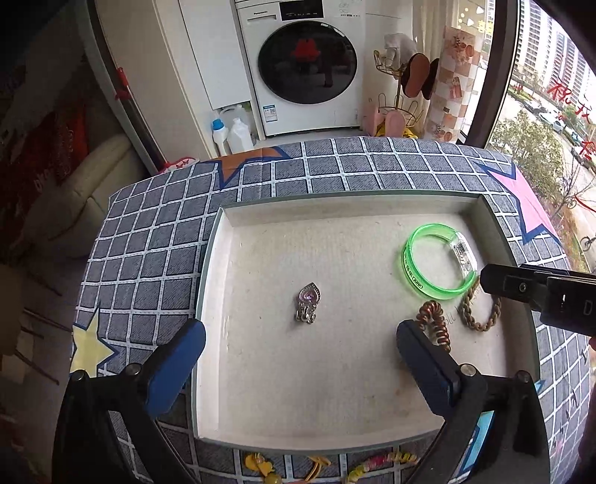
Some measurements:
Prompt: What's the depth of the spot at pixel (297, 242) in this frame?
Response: The spot at pixel (297, 242) sits about 22.2 cm away.

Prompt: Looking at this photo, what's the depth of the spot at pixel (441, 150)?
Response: Looks like 28.2 cm.

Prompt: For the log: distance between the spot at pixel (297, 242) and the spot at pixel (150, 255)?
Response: About 18.3 cm.

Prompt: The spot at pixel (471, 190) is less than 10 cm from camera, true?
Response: no

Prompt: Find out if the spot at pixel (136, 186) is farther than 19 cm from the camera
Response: yes

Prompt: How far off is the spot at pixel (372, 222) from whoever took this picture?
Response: Somewhere near 22.6 cm.

